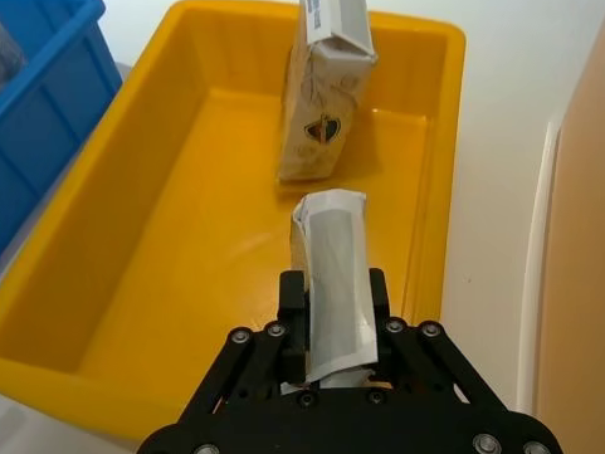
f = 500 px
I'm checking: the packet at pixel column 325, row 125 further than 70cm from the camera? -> No
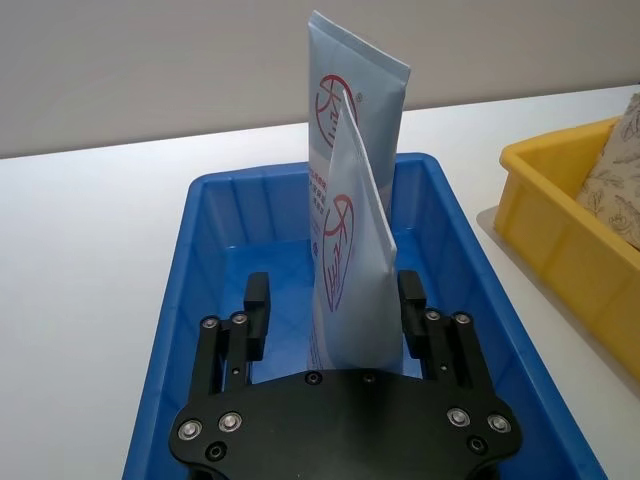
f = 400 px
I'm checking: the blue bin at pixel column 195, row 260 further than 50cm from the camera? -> No
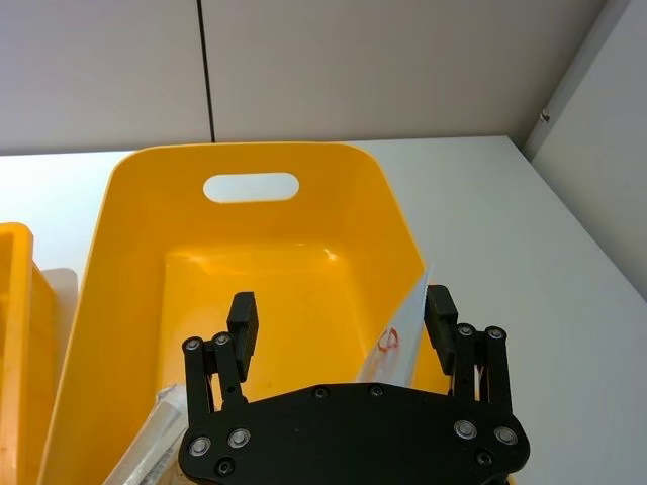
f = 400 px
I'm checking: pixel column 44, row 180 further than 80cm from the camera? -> No
